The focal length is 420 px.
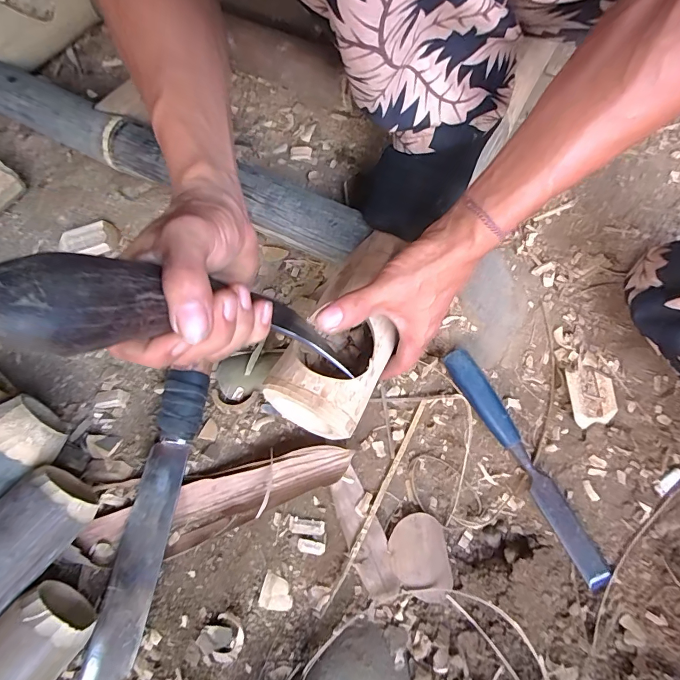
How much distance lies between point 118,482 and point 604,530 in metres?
0.425

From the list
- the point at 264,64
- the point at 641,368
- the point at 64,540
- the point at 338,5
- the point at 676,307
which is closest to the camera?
the point at 338,5

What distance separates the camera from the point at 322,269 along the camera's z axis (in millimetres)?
477

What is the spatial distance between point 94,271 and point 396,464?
29.5 centimetres

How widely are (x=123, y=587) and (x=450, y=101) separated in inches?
18.44

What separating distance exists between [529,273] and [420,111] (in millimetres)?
226

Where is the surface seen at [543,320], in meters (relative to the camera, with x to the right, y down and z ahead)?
(0.215, -0.021, 0.440)

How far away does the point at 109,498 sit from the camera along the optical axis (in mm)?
366

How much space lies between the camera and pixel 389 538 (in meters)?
0.352

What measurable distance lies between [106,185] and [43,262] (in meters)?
0.434

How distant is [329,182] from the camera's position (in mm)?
527

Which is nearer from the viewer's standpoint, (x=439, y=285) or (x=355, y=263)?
(x=439, y=285)

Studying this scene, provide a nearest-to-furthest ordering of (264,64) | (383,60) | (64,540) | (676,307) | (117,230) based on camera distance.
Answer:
(383,60)
(64,540)
(676,307)
(117,230)
(264,64)

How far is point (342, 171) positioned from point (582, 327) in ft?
1.112

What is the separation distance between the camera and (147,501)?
0.355m

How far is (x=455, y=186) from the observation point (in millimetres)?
377

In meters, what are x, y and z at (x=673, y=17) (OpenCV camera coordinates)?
(0.171, -0.165, 0.213)

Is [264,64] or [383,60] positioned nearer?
[383,60]

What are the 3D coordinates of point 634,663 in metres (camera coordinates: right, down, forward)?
(0.227, 0.249, 0.320)

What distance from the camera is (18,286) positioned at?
0.151 meters

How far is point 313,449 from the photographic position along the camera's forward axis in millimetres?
371

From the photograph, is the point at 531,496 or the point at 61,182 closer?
the point at 531,496

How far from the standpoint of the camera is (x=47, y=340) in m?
0.157
